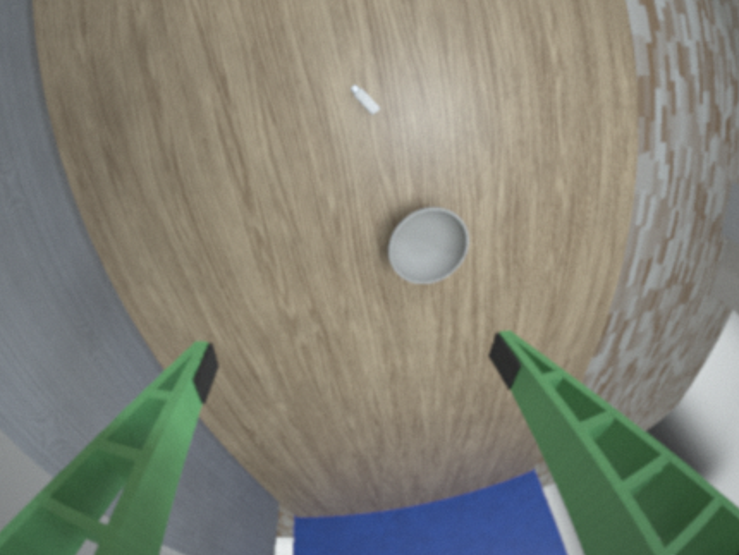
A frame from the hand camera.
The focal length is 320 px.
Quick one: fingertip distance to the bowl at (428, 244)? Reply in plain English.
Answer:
32.1 cm from the fingertips.
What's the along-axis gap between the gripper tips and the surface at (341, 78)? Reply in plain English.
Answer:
28.0 cm.
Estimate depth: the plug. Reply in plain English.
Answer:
Its depth is about 32.9 cm.
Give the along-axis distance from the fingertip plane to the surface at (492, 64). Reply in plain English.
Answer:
About 27.7 cm along the axis.
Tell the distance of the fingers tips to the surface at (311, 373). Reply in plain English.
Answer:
44.3 cm from the fingertips.
